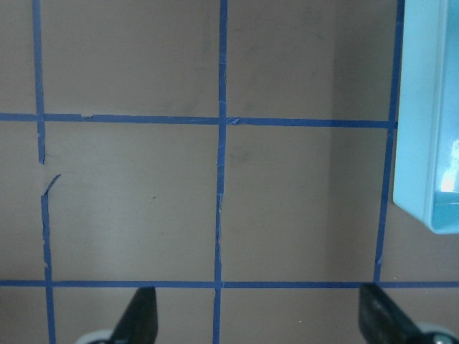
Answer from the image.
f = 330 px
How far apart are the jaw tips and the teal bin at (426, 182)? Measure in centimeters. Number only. 33.2
